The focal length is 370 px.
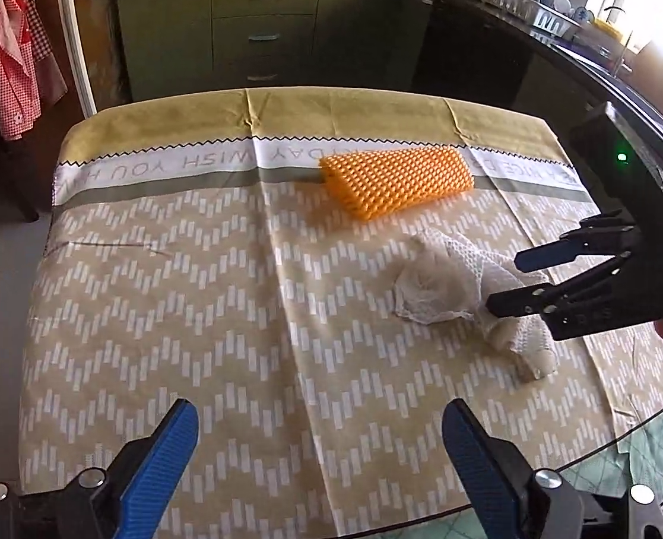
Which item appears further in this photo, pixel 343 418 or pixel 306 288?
pixel 306 288

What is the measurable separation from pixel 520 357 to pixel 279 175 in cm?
24.9

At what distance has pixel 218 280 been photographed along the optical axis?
0.244m

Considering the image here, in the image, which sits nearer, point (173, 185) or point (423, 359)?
point (423, 359)

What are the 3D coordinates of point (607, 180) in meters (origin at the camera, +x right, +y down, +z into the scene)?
(0.134, -0.048, 0.137)

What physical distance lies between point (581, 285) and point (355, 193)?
6.91 inches

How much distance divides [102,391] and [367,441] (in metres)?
0.165

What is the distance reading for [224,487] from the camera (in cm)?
16.5

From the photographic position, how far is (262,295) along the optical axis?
0.241 meters

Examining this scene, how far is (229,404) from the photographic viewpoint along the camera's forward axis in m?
0.194

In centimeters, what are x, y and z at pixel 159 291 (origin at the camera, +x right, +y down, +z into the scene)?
(-11.9, 1.3, 23.2)

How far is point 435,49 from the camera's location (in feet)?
4.234

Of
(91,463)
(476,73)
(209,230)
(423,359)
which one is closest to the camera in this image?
(91,463)

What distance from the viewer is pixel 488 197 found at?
34.7 cm

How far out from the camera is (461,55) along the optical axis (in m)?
1.153

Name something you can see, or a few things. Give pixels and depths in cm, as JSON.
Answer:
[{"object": "tissue", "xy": [447, 284], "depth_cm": 25.0}, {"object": "cloth", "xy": [234, 338], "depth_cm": 22.1}]

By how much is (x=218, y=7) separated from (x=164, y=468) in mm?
1717

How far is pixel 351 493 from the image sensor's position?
17.2 cm
